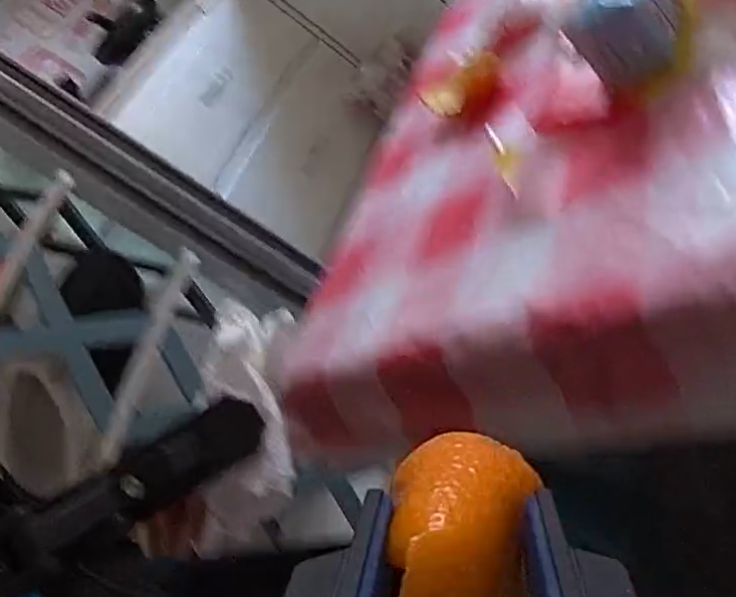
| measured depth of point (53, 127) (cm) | 68.9 |
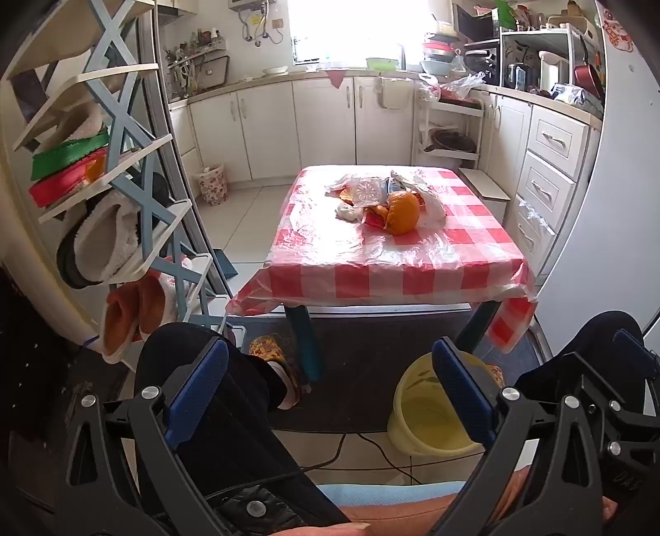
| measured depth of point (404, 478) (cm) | 45.1 |
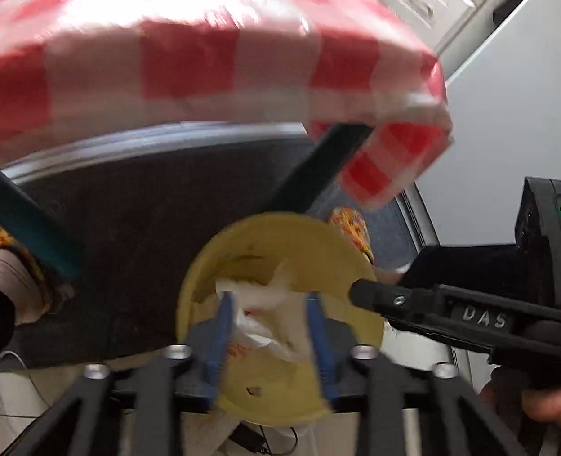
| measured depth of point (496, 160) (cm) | 41.5 |
